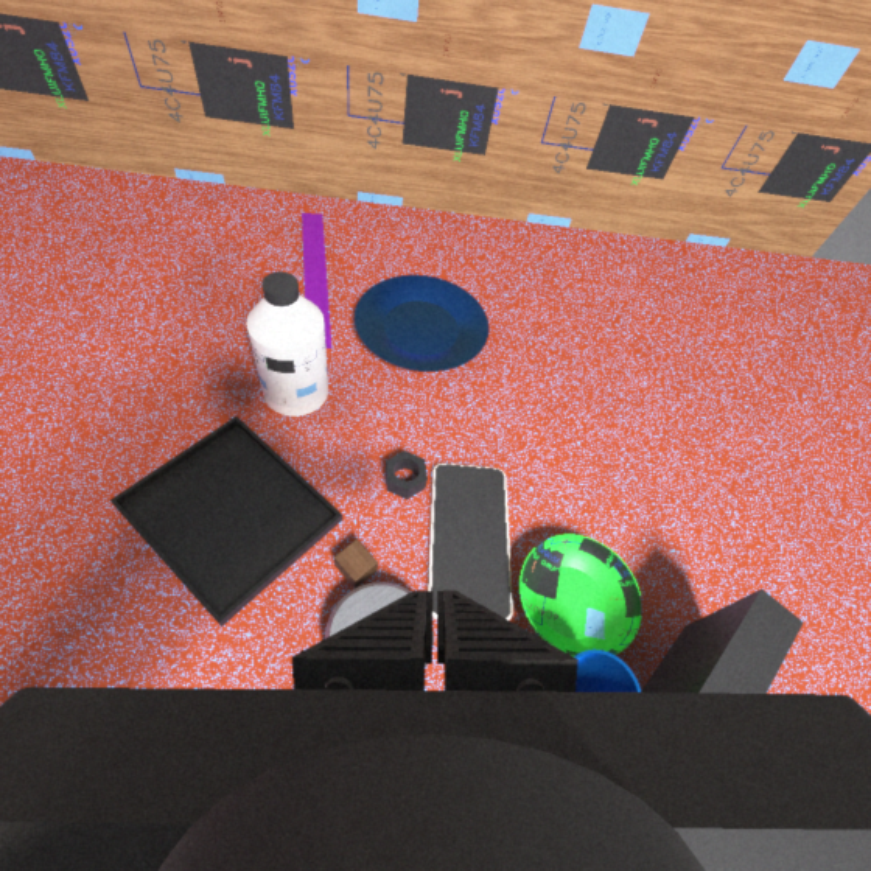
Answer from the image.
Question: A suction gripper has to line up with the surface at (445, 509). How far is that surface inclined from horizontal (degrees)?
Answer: 0

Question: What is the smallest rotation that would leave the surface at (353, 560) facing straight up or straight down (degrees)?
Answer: 1

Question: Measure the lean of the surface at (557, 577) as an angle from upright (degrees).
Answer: 89

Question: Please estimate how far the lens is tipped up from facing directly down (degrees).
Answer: 34

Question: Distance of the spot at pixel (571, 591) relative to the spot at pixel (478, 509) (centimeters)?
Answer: 11.2

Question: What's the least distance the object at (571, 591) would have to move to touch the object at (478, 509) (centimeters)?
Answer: 1.3

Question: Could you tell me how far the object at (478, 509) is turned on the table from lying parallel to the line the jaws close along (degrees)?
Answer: 89

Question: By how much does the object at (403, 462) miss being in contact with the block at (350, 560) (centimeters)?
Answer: 6.5

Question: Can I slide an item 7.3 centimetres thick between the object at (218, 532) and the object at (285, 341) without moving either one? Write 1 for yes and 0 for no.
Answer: 0

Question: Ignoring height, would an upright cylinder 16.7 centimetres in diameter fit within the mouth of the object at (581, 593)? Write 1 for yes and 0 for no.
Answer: 0

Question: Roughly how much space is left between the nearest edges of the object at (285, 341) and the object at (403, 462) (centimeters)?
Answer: 10.3

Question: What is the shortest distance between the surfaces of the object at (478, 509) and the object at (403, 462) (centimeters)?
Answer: 0.7

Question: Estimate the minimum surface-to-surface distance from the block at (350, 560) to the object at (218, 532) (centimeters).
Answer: 2.7

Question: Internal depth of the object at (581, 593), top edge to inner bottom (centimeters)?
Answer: 2.5

